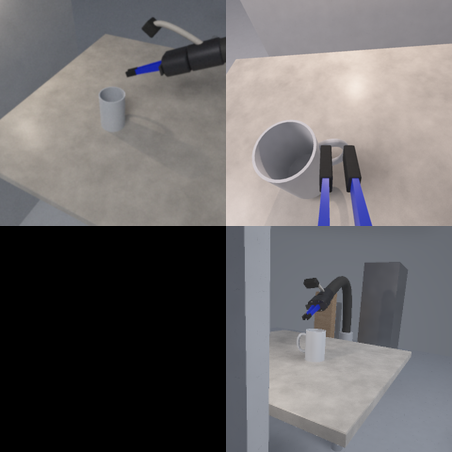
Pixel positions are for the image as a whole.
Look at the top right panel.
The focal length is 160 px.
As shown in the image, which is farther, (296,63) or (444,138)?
(296,63)

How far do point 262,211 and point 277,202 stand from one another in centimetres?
2.5

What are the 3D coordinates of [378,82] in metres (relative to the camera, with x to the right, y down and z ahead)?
(0.087, -0.068, 0.368)

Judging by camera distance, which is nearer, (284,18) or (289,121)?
(289,121)

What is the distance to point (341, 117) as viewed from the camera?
325 millimetres

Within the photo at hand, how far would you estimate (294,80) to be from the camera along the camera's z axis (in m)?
0.399

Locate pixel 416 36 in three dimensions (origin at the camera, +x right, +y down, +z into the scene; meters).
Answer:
(0.272, -0.271, 0.604)

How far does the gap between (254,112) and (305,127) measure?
0.220m

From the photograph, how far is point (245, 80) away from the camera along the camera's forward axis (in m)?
0.419

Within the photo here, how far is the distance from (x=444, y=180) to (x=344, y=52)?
352 millimetres

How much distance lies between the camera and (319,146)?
0.625 feet

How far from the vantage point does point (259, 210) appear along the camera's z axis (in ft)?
0.790

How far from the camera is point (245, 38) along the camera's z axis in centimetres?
226.4

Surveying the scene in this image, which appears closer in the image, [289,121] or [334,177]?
[289,121]

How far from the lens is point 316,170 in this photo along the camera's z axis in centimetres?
18.6

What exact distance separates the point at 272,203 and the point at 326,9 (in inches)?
22.22

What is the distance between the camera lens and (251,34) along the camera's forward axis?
7.576ft
